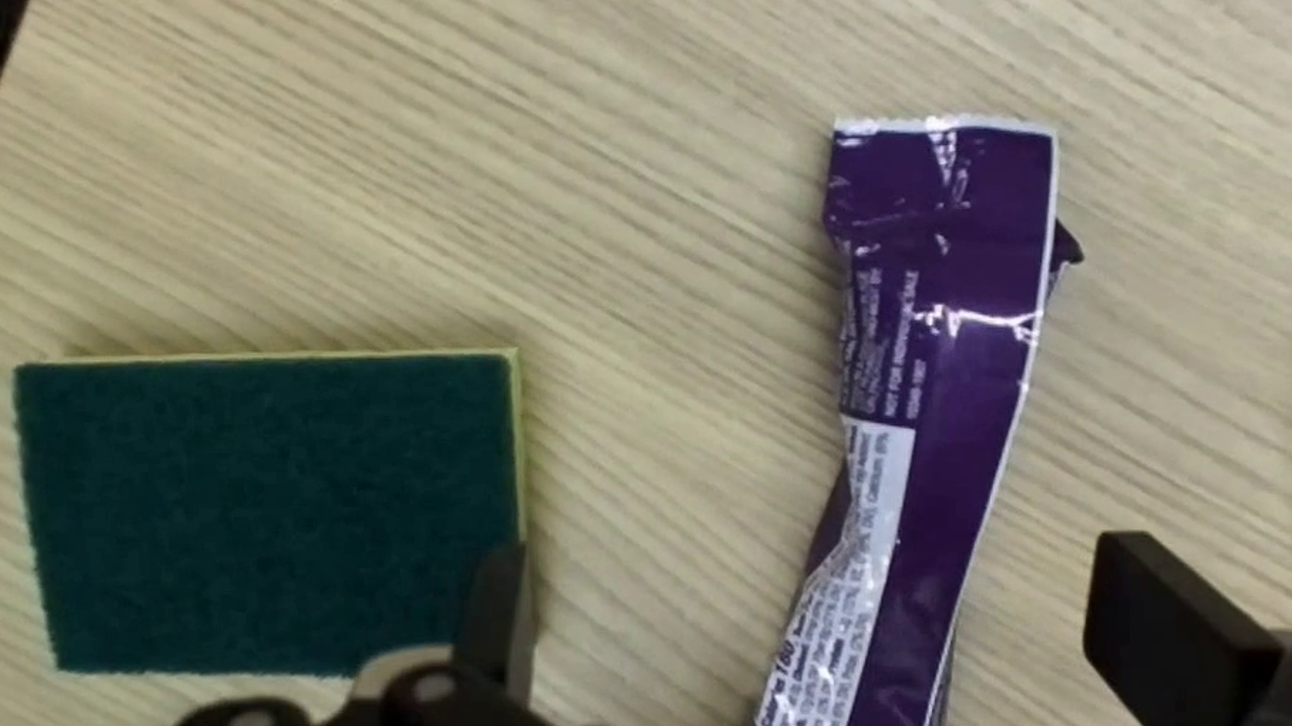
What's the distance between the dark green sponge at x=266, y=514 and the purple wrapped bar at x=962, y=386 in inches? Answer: 6
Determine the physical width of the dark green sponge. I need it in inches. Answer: 3
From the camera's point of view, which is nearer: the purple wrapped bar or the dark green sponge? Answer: purple wrapped bar
